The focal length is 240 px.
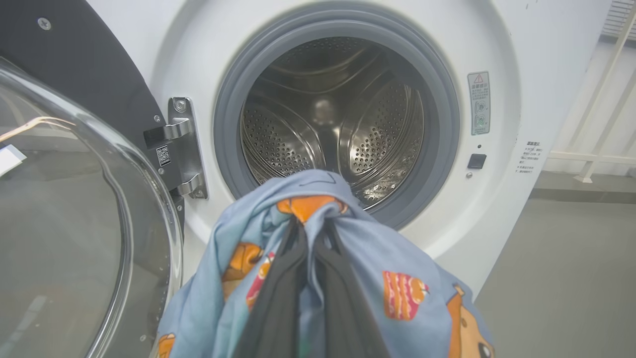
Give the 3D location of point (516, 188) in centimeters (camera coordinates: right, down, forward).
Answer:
(29.0, 2.4, 34.8)

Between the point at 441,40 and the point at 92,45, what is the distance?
13.26 inches

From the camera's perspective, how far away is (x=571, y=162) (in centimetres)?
123.4

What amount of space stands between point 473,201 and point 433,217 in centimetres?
6.4

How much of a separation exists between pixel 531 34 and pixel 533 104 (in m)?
0.08

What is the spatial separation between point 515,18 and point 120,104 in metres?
0.41

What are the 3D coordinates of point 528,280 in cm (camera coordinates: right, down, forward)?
(66.8, 34.2, 74.2)

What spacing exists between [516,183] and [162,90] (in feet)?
1.60

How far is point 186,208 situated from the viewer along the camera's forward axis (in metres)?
0.35

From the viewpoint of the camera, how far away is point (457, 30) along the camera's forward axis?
0.27 meters

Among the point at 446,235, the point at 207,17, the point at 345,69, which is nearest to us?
the point at 207,17

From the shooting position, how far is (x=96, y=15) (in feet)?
0.59

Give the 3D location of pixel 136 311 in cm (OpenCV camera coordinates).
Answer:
(-16.6, 12.8, 21.5)

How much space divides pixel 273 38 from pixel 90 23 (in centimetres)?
15.8

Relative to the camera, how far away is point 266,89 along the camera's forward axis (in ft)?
1.95

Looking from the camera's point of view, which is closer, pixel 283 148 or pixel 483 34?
pixel 483 34

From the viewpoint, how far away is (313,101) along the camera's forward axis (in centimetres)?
61.0

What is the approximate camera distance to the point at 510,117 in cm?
31.2

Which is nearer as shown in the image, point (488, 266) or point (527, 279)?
point (488, 266)

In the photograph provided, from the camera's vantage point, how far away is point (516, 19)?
0.25m

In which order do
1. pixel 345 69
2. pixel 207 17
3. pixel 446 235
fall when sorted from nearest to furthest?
pixel 207 17
pixel 446 235
pixel 345 69

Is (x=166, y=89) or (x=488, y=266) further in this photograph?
(x=488, y=266)

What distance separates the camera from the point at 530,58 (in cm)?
27.1
